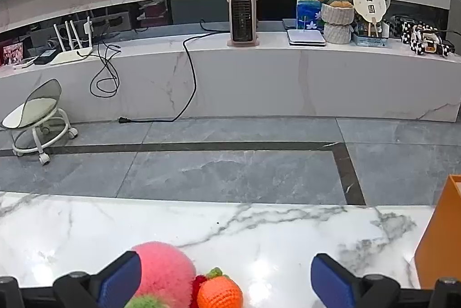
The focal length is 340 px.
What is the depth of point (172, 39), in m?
1.40
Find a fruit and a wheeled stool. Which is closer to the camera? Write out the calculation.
Fruit: at (220, 299), depth ≈ 28.6 cm
Wheeled stool: at (37, 122), depth ≈ 120.8 cm
Depths: 28.6 < 120.8
Closer: fruit
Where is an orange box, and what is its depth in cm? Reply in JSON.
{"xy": [455, 249], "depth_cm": 24.5}
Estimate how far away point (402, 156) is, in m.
1.14
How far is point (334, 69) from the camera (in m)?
1.25
